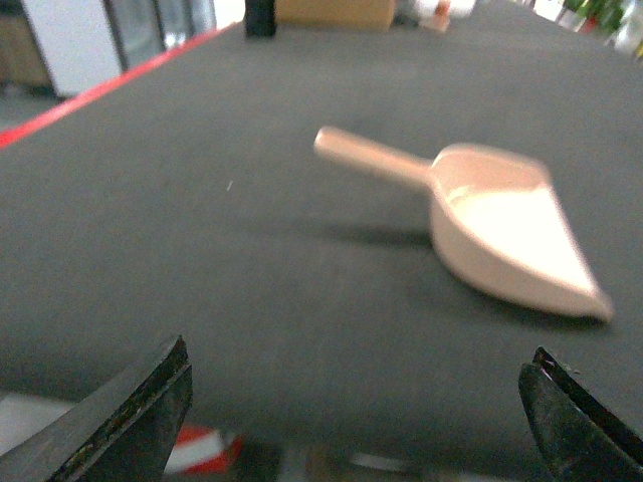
**Question:** Camera-to-point at (x=81, y=228) range?
**Answer:** 438 mm

**Question:** Between the point at (x=183, y=199) and the point at (x=374, y=346), what's closest to the camera?
**Answer:** The point at (x=374, y=346)

**Question:** Guess how far the point at (x=238, y=270) is from the lens.
**Answer:** 390 mm

**Question:** Which is the far one, the point at (x=318, y=106) or the point at (x=195, y=181)?
**Answer:** The point at (x=318, y=106)

**Question:** Where along the depth axis is the point at (x=313, y=186), counting from the camera?
**Answer:** 518 mm

**Question:** What's the length of the vector from the point at (x=183, y=199) to the point at (x=238, y=270)?
**Answer:** 156 mm

